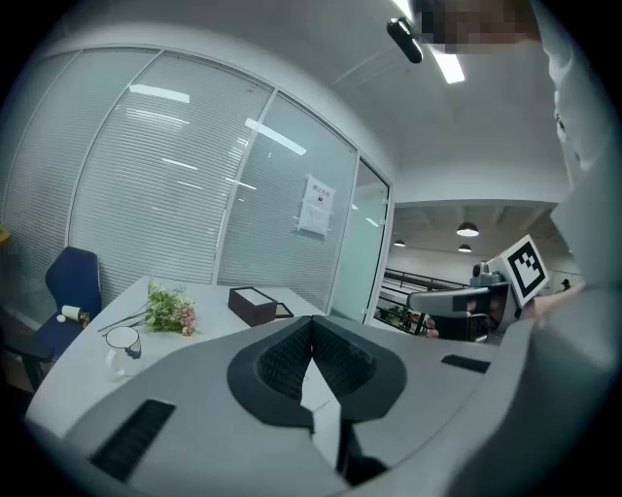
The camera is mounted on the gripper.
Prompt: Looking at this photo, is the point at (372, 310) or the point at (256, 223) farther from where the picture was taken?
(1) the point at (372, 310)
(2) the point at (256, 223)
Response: (1) the point at (372, 310)

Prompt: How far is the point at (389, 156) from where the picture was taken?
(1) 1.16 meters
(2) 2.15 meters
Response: (2) 2.15 meters

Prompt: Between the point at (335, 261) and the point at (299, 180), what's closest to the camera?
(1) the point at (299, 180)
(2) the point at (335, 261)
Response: (1) the point at (299, 180)

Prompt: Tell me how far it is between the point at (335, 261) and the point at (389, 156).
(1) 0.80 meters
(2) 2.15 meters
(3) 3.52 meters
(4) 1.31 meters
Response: (2) 2.15 meters

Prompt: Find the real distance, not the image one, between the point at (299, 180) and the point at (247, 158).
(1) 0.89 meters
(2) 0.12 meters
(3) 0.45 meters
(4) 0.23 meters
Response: (3) 0.45 meters

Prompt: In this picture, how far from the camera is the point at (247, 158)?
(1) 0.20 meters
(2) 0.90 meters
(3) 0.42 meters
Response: (2) 0.90 meters

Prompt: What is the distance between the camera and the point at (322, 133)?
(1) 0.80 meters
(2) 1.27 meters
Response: (2) 1.27 meters

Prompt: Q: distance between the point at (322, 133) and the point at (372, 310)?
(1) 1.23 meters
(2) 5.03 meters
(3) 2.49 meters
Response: (3) 2.49 meters

